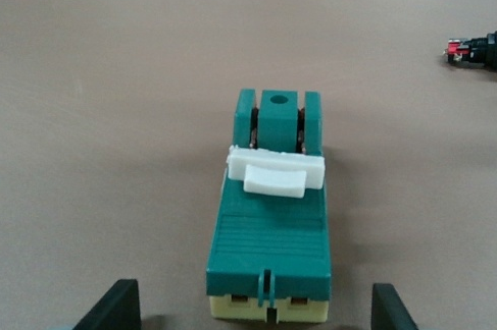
In the end effector's frame, what is the left/right and up/down move toward the load switch located at (269, 228)?
right by 0.7 cm and up by 3.6 cm
Can you tell how far the load switch located at (269, 228) is from the camera?
approx. 14.9 cm
